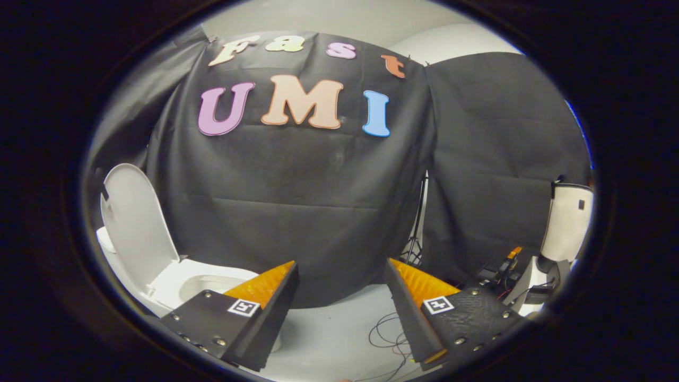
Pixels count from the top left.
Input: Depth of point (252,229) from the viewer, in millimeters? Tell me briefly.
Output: Maybe 697 millimetres.
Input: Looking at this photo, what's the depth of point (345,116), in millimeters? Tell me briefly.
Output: 749 millimetres from the camera.
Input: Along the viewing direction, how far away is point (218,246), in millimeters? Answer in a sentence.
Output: It's about 663 millimetres away.
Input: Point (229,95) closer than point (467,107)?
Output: yes
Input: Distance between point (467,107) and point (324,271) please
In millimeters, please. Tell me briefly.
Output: approx 1313 millimetres
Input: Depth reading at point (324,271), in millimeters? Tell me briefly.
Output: Around 809 millimetres.
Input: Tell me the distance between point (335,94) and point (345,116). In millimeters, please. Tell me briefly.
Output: Around 147 millimetres.
